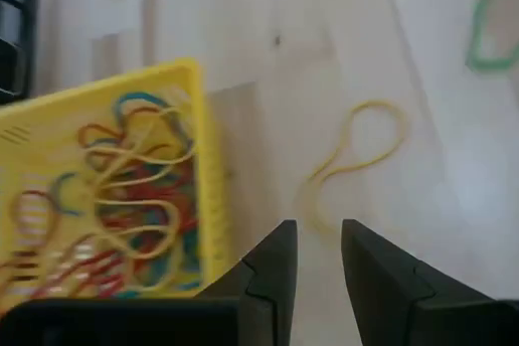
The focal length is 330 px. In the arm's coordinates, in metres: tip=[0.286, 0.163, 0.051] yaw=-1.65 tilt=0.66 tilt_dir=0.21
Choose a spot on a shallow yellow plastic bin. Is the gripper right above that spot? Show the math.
Shallow yellow plastic bin: at (22, 148)
Where the gripper would land: (336, 244)
Offset right in the picture ≈ -0.185 m
Offset up in the picture ≈ 0.057 m
Picture right, in the arm's axes = (cos(yaw), sin(yaw)) = (cos(-1.65), sin(-1.65)) = (-0.079, -0.997)
Picture up, in the arm's axes = (-sin(yaw), cos(yaw)) = (0.997, -0.079)
Move = offset right · picture right + offset up · picture up = -0.185 · (-0.079, -0.997) + 0.057 · (0.997, -0.079) = (0.071, 0.180) m
Target = tip + move = (0.286, 0.163) + (0.071, 0.180) = (0.357, 0.343) m
Length of the move = √(0.071² + 0.180²) = 0.193 m
Lined up (within 0.02 m)? 0.193 ≥ 0.02, so no
